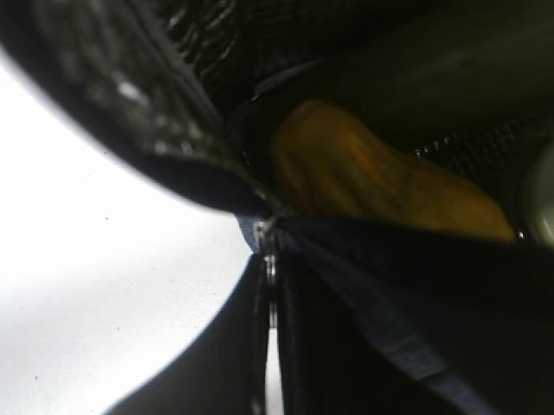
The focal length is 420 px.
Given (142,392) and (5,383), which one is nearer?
(142,392)

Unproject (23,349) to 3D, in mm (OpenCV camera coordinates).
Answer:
(-107, 66, 179)

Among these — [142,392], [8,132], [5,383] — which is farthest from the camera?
[8,132]

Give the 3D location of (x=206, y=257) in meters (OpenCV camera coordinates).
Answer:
(-0.033, 0.030, 0.196)

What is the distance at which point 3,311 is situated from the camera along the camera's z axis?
0.610ft

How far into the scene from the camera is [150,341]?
0.180m

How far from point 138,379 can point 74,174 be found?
0.343 ft

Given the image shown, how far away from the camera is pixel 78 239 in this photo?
0.656ft

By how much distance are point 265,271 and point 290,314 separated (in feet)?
0.060

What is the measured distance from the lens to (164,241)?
199mm

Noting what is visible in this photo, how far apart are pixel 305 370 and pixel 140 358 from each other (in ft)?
0.437

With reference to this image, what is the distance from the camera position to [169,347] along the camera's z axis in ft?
0.588

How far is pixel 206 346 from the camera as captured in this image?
74mm

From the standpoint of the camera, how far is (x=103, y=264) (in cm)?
19.5

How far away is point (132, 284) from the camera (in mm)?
190

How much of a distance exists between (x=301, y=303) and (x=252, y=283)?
1.4 cm

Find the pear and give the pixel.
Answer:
[373,186]
